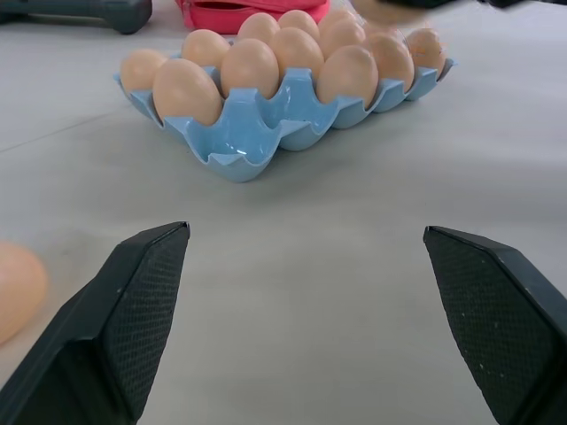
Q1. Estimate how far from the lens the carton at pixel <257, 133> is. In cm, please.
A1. 19.9

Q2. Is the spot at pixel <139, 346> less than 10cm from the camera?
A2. Yes

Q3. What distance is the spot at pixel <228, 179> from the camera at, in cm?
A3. 19.6

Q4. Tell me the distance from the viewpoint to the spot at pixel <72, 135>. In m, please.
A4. 0.241

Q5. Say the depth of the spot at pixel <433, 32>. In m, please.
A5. 0.253

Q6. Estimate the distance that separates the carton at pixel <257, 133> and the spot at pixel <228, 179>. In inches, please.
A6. 1.2

